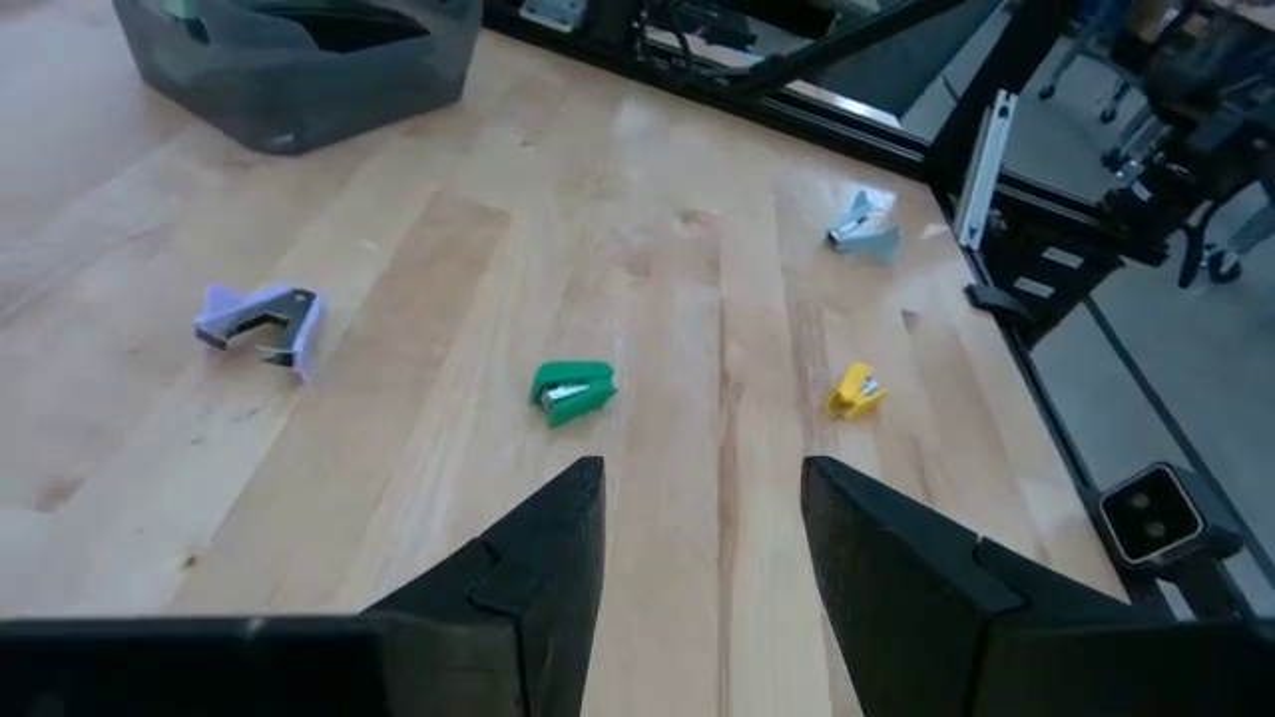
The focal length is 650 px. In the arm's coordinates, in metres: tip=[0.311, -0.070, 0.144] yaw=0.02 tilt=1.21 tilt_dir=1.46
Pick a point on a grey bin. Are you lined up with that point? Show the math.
Grey bin: at (299, 72)
Going straight down, the gripper lands: below the picture
Offset right in the picture ≈ -0.180 m
Offset up in the picture ≈ 0.303 m
Picture right, in the arm's axes = (cos(yaw), sin(yaw)) = (cos(0.02), sin(0.02)) = (1.000, 0.020)
Picture up, in the arm's axes = (-sin(yaw), cos(yaw)) = (-0.020, 1.000)
Move = offset right · picture right + offset up · picture up = -0.180 · (1.000, 0.020) + 0.303 · (-0.020, 1.000) = (-0.186, 0.299) m
Target = tip + move = (0.311, -0.070) + (-0.186, 0.299) = (0.125, 0.229) m
Length of the move = √((-0.186)² + 0.299²) = 0.352 m
Lined up (within 0.02 m)? 0.352 ≥ 0.02, so no
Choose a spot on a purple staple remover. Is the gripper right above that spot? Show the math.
Purple staple remover: at (285, 307)
Going straight down, the gripper lands: below the picture
Offset right in the picture ≈ -0.132 m
Offset up in the picture ≈ 0.159 m
Picture right, in the arm's axes = (cos(yaw), sin(yaw)) = (cos(0.02), sin(0.02)) = (1.000, 0.020)
Picture up, in the arm's axes = (-sin(yaw), cos(yaw)) = (-0.020, 1.000)
Move = offset right · picture right + offset up · picture up = -0.132 · (1.000, 0.020) + 0.159 · (-0.020, 1.000) = (-0.135, 0.156) m
Target = tip + move = (0.311, -0.070) + (-0.135, 0.156) = (0.176, 0.086) m
Length of the move = √((-0.135)² + 0.156²) = 0.206 m
Lined up (within 0.02 m)? 0.206 ≥ 0.02, so no
